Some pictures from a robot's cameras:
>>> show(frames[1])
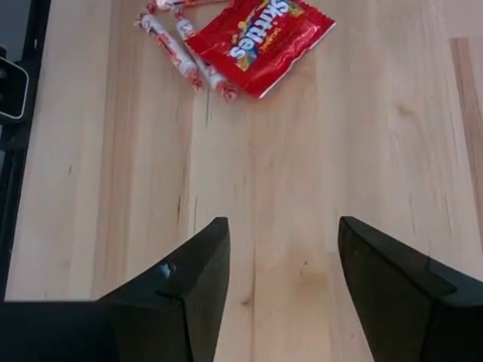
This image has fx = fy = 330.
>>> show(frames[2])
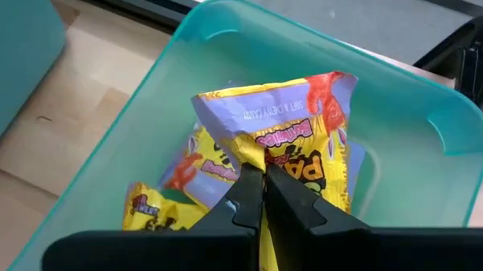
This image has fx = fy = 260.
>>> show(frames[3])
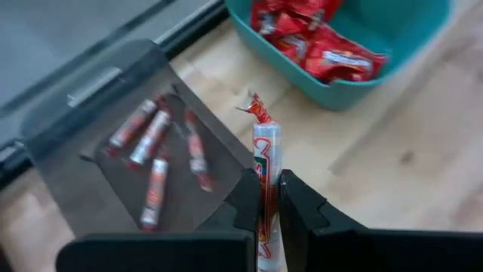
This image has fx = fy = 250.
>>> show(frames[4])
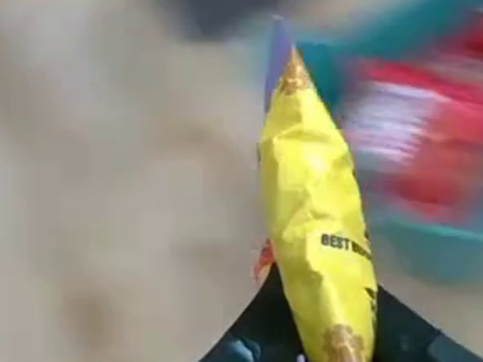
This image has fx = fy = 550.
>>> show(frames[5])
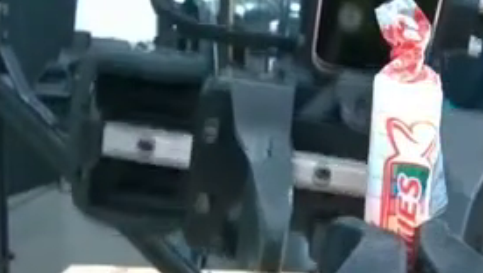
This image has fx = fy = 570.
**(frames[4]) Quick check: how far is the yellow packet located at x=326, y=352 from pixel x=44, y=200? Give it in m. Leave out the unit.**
0.300

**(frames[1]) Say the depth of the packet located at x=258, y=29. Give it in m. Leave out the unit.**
0.229

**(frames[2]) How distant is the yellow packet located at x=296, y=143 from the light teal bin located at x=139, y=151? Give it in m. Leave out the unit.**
0.109

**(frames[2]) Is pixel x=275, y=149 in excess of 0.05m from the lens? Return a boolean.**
True

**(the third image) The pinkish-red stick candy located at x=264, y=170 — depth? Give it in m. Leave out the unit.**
0.087

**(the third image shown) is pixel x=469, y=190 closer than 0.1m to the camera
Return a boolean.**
False

